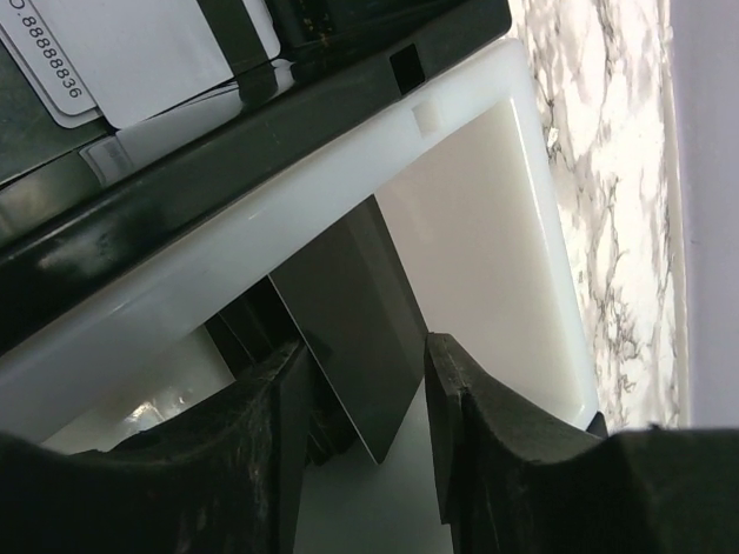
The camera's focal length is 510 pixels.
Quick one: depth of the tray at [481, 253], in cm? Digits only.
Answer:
14.5
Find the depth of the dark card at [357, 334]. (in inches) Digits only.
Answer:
6.4
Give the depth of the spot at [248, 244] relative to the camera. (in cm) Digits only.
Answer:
7.5
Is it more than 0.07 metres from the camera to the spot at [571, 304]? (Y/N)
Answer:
Y
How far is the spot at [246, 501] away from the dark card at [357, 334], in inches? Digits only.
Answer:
3.3
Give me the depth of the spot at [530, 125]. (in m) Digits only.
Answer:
0.117
